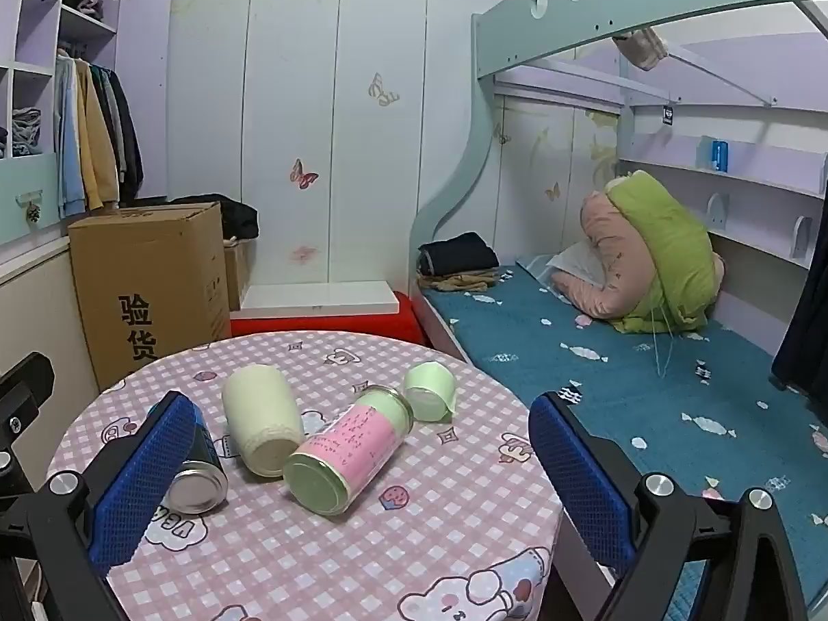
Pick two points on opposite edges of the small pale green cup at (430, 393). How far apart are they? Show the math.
Physical span ≈ 7.2 cm
Endpoints: (430, 361), (430, 423)
Apparent span = 423 - 361 = 62 px
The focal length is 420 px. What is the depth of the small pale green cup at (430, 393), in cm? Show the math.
Distance from the camera = focal length × physical span / apparent span = 420 × 7.2 / 62 = 48.8 cm
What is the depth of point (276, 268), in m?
1.911
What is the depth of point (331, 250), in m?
1.918
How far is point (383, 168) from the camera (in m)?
1.832
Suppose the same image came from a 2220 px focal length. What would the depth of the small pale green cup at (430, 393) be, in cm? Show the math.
Distance from the camera = focal length × physical span / apparent span = 2220 × 7.2 / 62 = 257.8 cm
